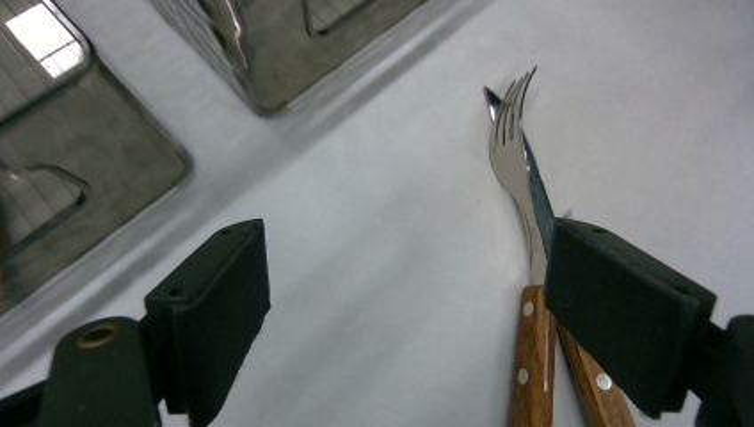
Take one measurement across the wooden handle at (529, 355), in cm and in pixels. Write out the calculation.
Real size ~ 1.4 cm
Edge pixels: (516, 355), (553, 356)
Size in pixels = sqrt((553 - 516)**2 + (356 - 355)**2) = 37 px
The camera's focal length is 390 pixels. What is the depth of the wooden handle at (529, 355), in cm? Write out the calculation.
Distance = focal length * real size / size in pixels = 390 * 1.4 / 37 = 14.8 cm
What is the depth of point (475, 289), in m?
0.171
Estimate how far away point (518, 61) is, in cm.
20.7
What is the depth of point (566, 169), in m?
0.189
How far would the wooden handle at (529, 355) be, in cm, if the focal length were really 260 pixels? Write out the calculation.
Distance = focal length * real size / size in pixels = 260 * 1.4 / 37 = 9.8 cm
